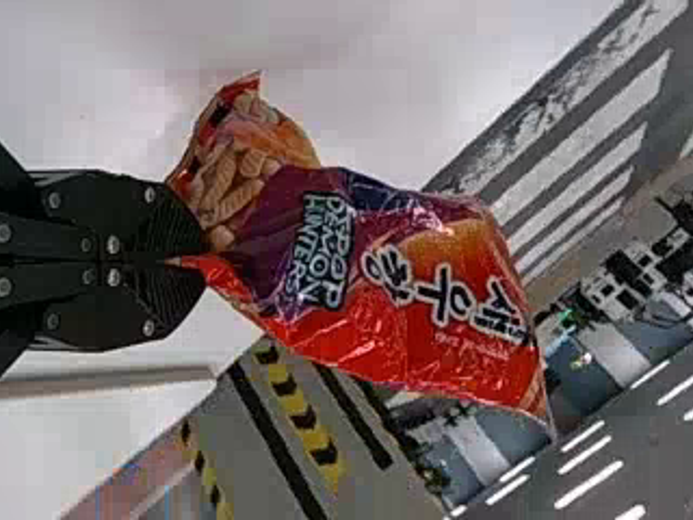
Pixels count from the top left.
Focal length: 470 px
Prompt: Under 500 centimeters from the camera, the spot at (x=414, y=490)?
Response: yep

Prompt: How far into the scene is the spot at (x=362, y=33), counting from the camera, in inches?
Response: 12.1 inches

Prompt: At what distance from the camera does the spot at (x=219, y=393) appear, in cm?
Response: 249.8 centimeters

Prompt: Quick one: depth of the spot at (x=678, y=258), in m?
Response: 8.299 meters

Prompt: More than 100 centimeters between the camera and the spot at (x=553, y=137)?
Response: yep

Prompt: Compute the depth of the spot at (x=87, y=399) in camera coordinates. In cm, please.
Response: 42.0 centimeters

